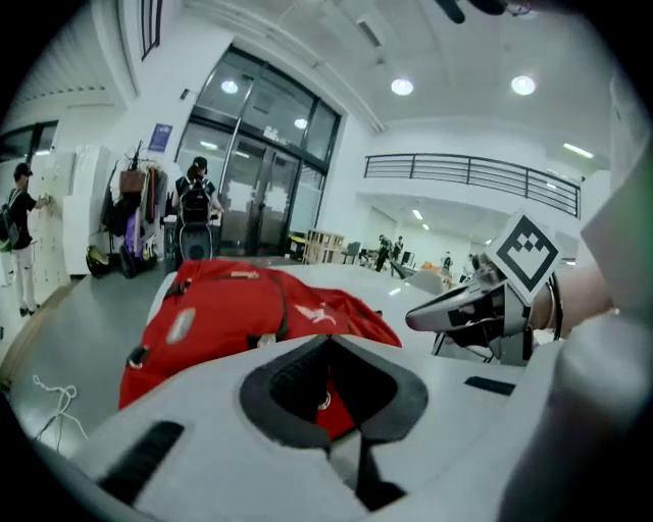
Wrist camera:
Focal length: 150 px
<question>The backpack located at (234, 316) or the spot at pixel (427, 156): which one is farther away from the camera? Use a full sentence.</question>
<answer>When the backpack located at (234, 316) and the spot at pixel (427, 156) are compared by camera distance, the farther is the spot at pixel (427, 156).</answer>
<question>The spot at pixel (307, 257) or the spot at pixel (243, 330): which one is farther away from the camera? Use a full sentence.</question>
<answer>When the spot at pixel (307, 257) and the spot at pixel (243, 330) are compared by camera distance, the farther is the spot at pixel (307, 257).</answer>
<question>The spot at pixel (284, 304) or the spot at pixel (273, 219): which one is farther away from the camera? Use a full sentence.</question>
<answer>When the spot at pixel (284, 304) and the spot at pixel (273, 219) are compared by camera distance, the farther is the spot at pixel (273, 219).</answer>
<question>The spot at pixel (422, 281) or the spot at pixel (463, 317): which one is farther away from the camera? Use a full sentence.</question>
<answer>When the spot at pixel (422, 281) and the spot at pixel (463, 317) are compared by camera distance, the farther is the spot at pixel (422, 281).</answer>
